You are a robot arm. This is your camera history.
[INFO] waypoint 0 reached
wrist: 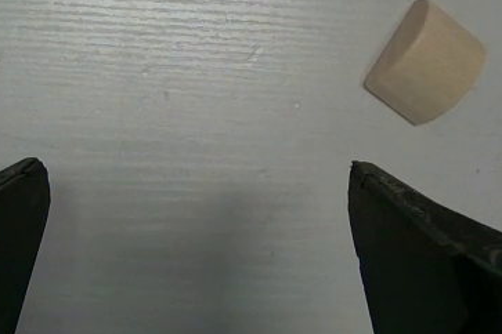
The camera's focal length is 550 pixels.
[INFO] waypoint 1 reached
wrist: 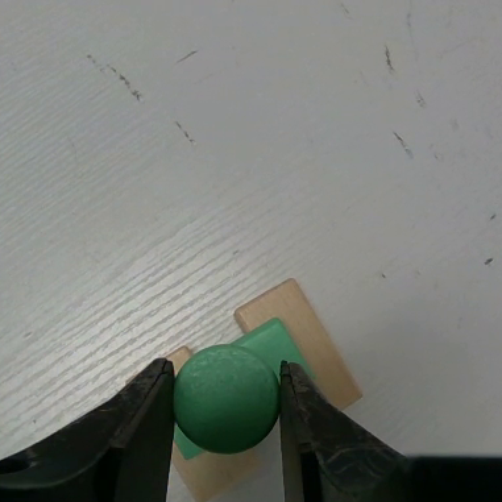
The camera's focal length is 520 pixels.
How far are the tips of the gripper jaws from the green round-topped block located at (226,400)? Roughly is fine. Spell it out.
fourteen millimetres
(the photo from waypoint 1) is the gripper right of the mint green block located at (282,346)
no
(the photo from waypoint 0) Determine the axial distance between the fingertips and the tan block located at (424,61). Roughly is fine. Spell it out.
sixty-one millimetres
